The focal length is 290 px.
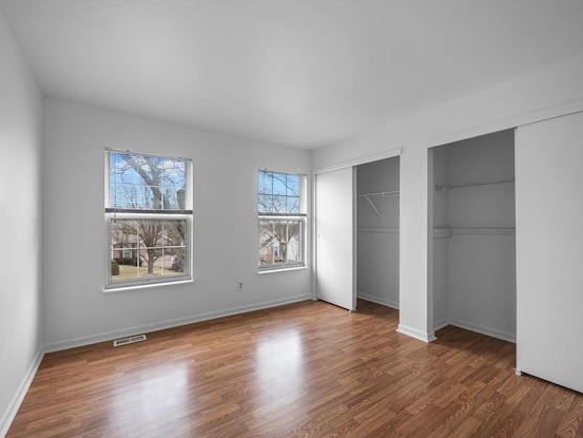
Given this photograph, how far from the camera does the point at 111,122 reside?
3195 millimetres

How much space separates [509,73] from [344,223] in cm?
252

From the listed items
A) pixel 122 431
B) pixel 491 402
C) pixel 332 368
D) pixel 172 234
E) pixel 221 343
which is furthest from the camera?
pixel 172 234

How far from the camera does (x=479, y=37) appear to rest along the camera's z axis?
202cm

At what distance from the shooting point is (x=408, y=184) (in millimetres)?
3461

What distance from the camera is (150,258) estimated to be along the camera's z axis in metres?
3.51

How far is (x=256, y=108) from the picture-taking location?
316 cm

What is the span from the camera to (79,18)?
1.78 metres

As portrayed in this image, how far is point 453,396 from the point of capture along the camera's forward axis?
2198 mm

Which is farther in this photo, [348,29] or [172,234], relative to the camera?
[172,234]

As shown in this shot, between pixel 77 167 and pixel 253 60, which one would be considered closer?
pixel 253 60

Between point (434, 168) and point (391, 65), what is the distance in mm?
1683

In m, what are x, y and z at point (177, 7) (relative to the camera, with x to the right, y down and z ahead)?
(-0.68, -1.25, 1.70)

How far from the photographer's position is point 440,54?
2.22 metres

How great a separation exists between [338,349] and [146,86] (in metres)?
3.17

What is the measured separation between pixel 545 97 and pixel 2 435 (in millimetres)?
4522

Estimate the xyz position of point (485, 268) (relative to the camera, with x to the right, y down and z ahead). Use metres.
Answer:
(2.32, 0.60, 3.52)

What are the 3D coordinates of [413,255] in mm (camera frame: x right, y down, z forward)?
(1426, 433, 3408)

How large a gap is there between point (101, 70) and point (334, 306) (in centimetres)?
405

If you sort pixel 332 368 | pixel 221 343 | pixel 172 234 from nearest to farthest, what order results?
pixel 332 368, pixel 221 343, pixel 172 234

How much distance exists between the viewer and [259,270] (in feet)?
14.4

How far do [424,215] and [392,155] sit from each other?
2.84 feet

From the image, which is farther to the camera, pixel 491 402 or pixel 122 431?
pixel 491 402
